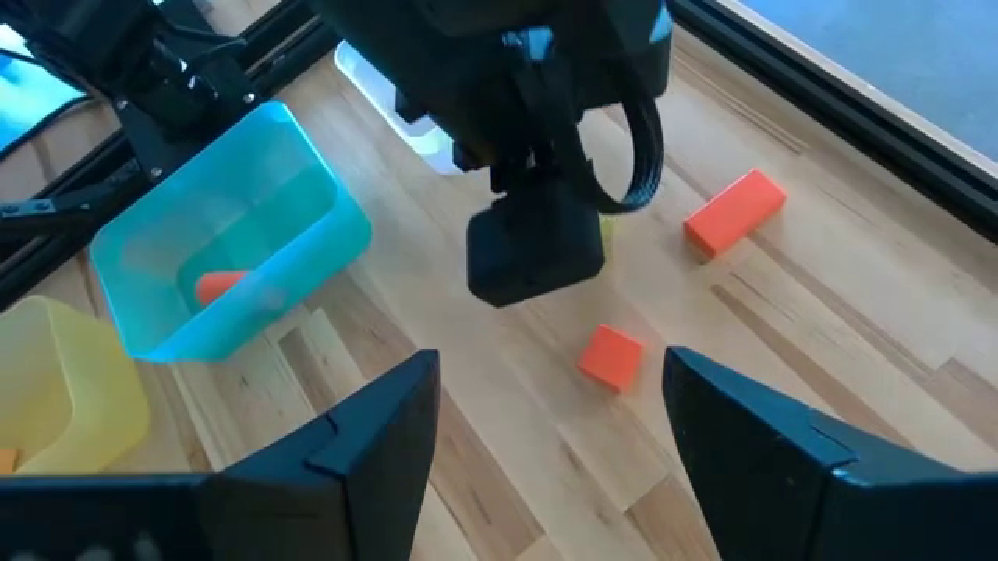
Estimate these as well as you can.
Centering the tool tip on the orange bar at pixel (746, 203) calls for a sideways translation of 5.7 inches right.
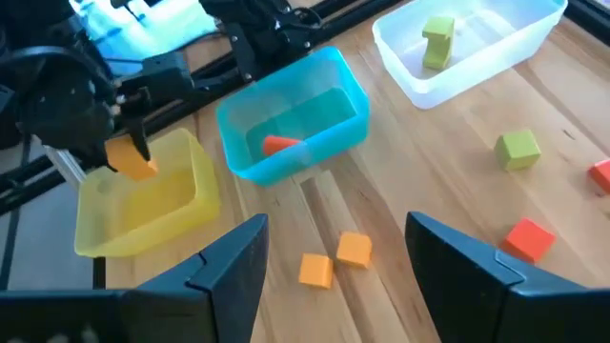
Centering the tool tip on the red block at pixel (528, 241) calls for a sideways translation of 7.5 inches right.
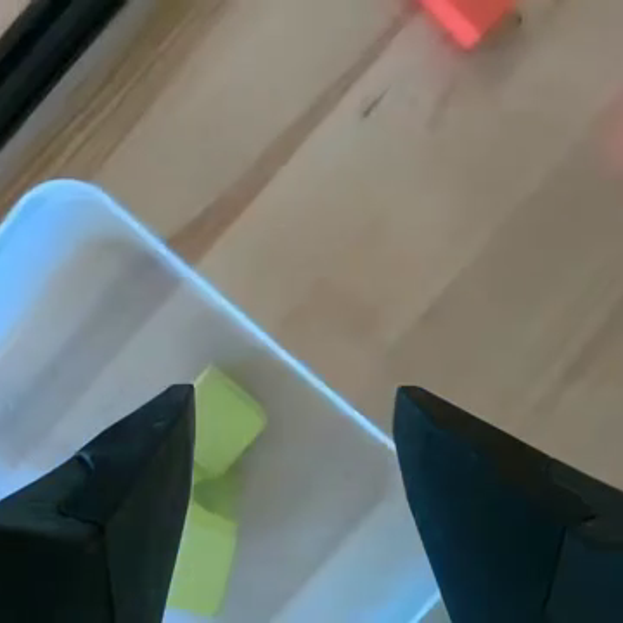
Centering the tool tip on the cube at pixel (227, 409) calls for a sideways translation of 0.8 inches left.
